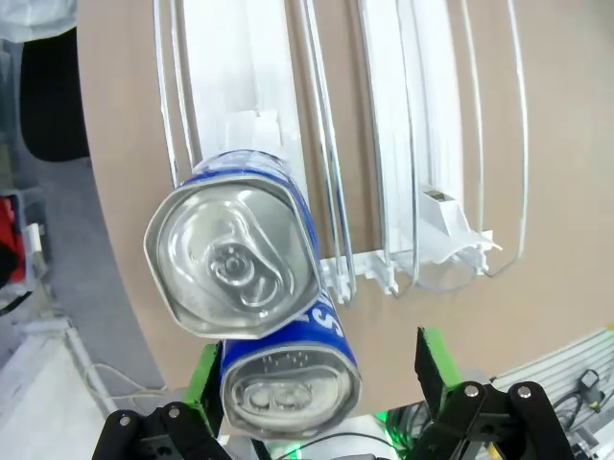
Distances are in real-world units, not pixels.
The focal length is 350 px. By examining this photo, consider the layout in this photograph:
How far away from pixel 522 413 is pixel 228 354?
96mm

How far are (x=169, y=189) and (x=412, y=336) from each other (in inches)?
9.07

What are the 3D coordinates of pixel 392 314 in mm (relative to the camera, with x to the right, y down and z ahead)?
(65, 56, 279)

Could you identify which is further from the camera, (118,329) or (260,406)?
(118,329)

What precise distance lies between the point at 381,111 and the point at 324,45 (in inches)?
2.29

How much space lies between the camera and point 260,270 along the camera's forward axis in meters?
0.10

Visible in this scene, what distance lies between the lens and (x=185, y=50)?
18.9cm

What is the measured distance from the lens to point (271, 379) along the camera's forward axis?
113 millimetres

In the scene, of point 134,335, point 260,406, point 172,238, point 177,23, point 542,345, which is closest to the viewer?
point 172,238

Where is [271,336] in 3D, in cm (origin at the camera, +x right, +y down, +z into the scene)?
(-1.4, 3.0, 11.2)

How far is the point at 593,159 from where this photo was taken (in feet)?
0.84

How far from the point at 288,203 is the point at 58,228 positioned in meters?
1.39

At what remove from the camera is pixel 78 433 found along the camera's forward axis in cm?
110.4

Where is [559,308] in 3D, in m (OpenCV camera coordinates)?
(0.271, 0.067, 0.312)

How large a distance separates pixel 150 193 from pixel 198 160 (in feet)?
0.14

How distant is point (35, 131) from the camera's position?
590mm

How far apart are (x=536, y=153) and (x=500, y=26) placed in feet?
0.37

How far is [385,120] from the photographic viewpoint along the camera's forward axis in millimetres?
219

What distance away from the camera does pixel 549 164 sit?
0.827 feet

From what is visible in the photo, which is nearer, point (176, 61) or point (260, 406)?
point (260, 406)

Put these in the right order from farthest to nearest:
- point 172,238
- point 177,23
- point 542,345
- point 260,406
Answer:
point 542,345, point 177,23, point 260,406, point 172,238

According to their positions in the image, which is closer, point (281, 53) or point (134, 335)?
point (281, 53)

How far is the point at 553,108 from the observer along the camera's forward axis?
0.23 m
